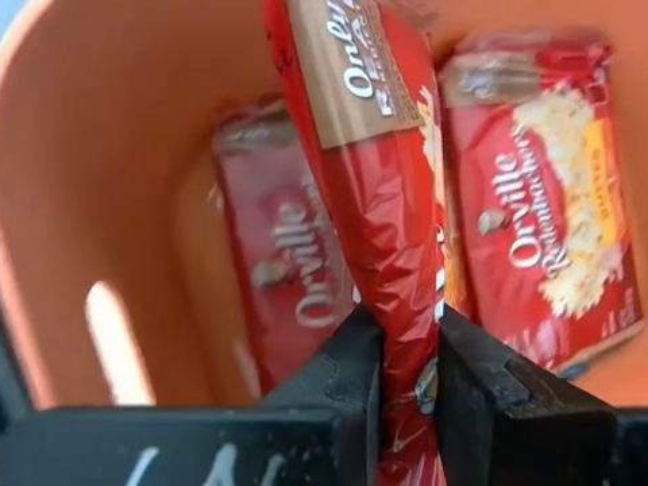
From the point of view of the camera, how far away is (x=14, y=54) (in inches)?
3.52

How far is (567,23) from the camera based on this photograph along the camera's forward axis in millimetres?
172

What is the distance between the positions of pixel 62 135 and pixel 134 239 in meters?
0.043

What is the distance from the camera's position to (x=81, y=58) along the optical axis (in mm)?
104

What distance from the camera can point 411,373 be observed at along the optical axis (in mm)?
80

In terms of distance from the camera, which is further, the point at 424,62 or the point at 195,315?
the point at 195,315

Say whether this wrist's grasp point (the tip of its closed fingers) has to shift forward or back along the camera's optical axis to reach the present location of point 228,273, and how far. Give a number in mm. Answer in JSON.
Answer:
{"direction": "forward", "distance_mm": 73}

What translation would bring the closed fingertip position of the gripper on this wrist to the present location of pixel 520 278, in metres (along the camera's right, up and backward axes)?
(0.068, 0.004, -0.081)

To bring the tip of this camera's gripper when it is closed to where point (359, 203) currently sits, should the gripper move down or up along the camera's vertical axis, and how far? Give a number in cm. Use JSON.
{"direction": "up", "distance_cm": 2.7}

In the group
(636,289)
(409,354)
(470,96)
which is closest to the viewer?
(409,354)

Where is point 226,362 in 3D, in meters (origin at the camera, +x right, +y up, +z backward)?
(-0.040, -0.049, -0.183)

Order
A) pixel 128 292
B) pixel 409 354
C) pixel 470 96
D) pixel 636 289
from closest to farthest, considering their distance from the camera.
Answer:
pixel 409 354 → pixel 128 292 → pixel 470 96 → pixel 636 289

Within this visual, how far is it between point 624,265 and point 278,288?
181mm

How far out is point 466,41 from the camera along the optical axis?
171 millimetres

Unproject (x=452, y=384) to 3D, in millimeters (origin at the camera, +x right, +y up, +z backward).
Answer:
(24, -26, -78)

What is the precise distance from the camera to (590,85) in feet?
0.640

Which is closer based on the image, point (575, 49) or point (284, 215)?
point (284, 215)

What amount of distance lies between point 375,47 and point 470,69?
110 mm

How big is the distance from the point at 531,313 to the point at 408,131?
0.143m

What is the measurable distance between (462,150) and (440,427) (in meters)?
0.123

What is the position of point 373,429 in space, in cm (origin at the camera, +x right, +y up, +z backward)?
(0.8, -3.2, -7.3)

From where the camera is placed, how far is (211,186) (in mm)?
178

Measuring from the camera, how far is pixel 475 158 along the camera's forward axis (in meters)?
0.178

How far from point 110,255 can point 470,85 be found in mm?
146

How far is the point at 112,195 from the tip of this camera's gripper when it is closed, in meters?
0.094

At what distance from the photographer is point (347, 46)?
0.076m
